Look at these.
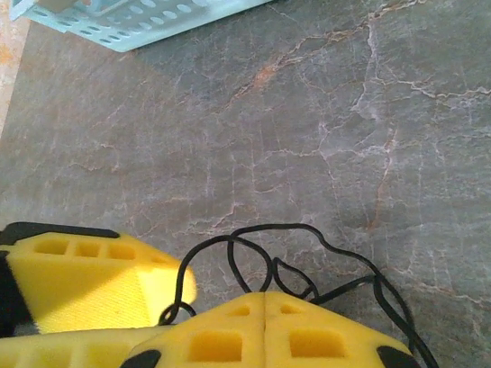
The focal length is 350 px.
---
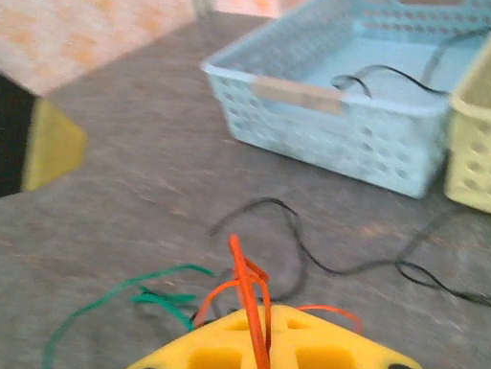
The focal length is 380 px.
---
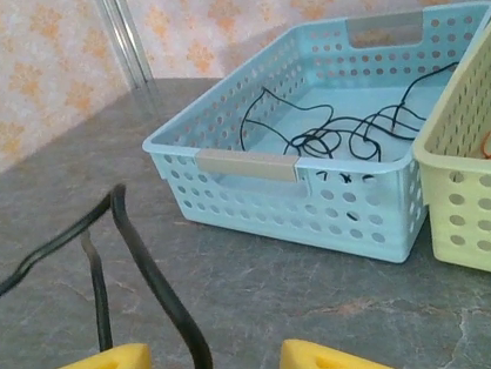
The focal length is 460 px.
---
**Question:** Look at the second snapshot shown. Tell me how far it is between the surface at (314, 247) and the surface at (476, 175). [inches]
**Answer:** Around 4.6 inches

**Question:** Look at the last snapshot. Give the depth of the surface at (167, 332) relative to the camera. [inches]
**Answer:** Around 12.1 inches

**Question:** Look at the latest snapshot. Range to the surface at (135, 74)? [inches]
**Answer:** Around 31.8 inches

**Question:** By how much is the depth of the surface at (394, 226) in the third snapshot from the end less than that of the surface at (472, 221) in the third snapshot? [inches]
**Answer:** 5.2 inches

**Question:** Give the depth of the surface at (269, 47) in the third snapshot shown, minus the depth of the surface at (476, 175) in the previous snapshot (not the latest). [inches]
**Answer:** 10.7 inches

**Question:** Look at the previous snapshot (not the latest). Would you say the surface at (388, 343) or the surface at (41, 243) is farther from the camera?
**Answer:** The surface at (41, 243)

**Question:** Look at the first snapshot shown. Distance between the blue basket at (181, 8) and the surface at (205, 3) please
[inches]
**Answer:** Around 0.7 inches

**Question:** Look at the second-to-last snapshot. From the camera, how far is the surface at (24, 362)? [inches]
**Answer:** Around 9.7 inches

